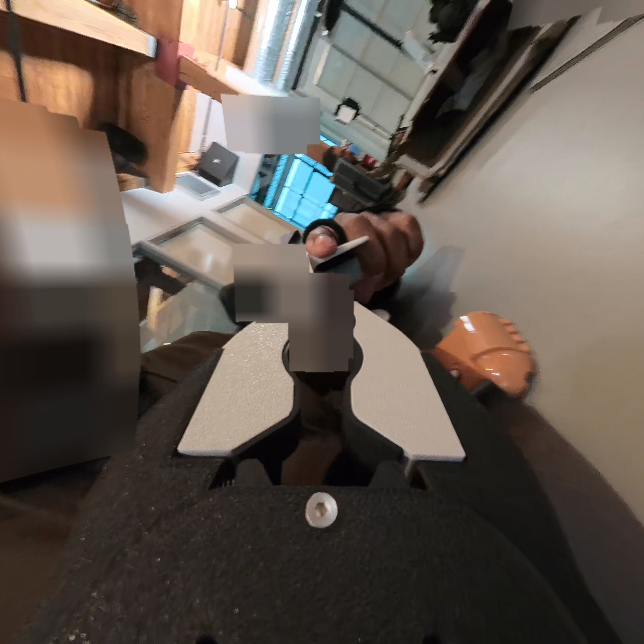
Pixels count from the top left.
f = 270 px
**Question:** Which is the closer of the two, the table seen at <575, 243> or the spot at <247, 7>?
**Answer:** The table seen at <575, 243>.

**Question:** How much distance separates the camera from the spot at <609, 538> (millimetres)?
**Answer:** Approximately 78 mm.

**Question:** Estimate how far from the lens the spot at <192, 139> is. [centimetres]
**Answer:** Approximately 390.9 cm.

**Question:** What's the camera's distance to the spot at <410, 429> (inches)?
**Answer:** Approximately 2.7 in.

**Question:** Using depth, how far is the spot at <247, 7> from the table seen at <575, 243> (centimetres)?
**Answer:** Approximately 549.7 cm.

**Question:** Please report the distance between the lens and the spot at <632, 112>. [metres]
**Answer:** Approximately 0.146 m.

